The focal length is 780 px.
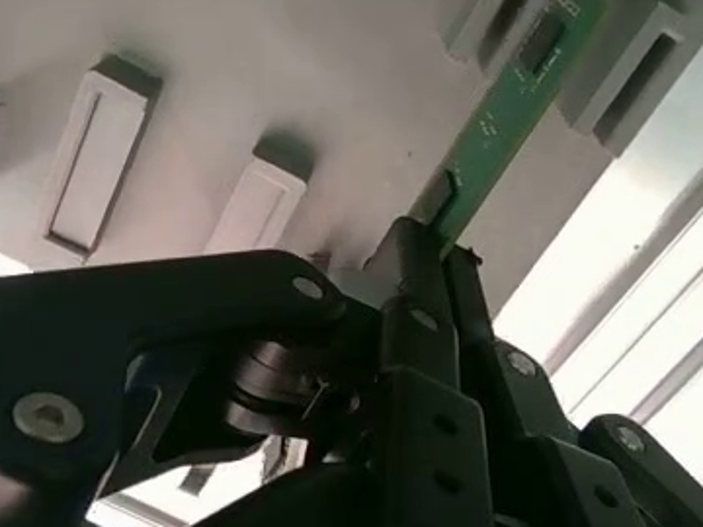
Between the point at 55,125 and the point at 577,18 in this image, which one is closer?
the point at 577,18

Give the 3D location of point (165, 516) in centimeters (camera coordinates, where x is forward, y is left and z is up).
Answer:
(30.5, 7.4, -10.1)

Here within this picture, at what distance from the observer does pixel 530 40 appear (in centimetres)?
16.3

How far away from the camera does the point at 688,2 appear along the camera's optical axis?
0.20 metres

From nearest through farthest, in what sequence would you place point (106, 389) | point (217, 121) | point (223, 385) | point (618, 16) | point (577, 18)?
point (106, 389)
point (223, 385)
point (577, 18)
point (618, 16)
point (217, 121)

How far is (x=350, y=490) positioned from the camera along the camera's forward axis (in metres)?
0.09

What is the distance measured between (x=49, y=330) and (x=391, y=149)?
148 mm

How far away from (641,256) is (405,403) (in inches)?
6.63

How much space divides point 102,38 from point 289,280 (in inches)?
5.08

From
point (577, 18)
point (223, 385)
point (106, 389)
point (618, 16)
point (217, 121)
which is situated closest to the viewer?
point (106, 389)

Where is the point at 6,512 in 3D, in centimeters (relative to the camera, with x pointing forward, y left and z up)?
(6.9, 3.1, -2.2)

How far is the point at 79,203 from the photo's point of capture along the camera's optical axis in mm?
227

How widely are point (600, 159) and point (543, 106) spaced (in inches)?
2.63

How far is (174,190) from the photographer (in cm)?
23.0

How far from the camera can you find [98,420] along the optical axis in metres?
0.08

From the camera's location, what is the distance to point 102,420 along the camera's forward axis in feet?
0.25

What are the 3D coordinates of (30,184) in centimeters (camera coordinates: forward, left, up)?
(23.4, 9.5, 2.3)

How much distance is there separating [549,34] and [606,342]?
0.13m

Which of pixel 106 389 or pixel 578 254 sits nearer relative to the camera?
pixel 106 389

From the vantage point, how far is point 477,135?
16.7cm

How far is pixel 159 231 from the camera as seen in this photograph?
236 mm

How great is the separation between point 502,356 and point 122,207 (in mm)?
144

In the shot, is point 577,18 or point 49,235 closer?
point 577,18
